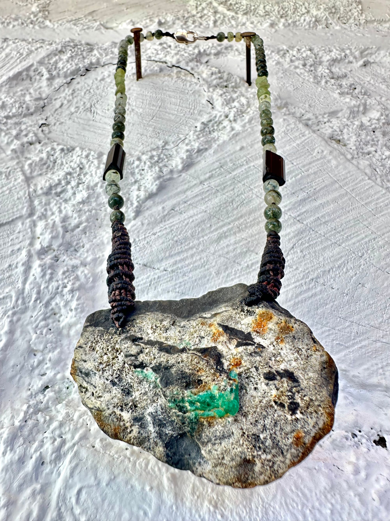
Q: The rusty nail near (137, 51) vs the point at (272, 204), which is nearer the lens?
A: the point at (272, 204)
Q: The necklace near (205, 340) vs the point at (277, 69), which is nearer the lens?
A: the necklace near (205, 340)
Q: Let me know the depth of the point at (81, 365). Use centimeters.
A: approx. 33.5 cm
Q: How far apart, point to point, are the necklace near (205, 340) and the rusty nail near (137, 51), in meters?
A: approx. 0.229 m
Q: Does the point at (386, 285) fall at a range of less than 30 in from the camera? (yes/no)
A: yes
